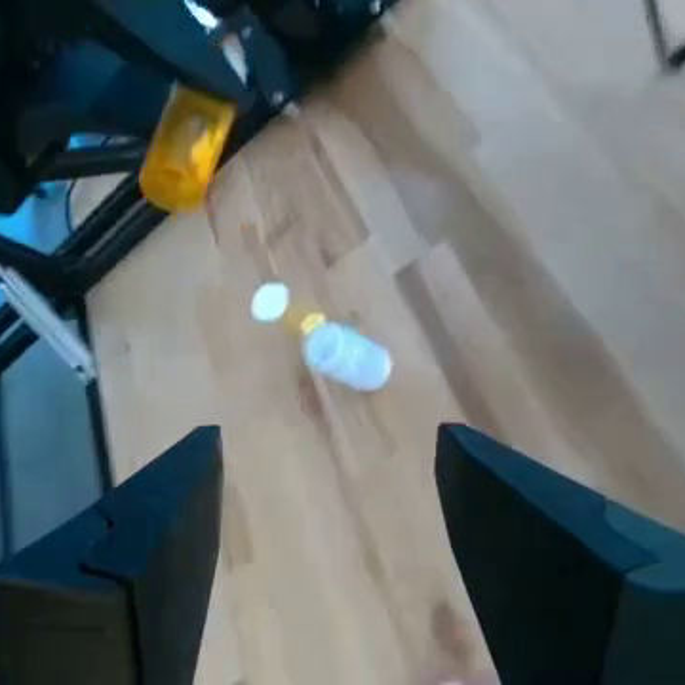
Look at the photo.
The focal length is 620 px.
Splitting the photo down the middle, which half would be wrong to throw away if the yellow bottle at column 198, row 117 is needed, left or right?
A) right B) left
B
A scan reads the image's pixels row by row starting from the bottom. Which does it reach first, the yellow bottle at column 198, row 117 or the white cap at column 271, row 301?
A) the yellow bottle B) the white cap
B
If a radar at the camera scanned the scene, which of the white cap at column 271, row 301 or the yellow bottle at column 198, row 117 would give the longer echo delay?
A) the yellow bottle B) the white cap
B
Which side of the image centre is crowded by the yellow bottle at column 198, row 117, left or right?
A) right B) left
B
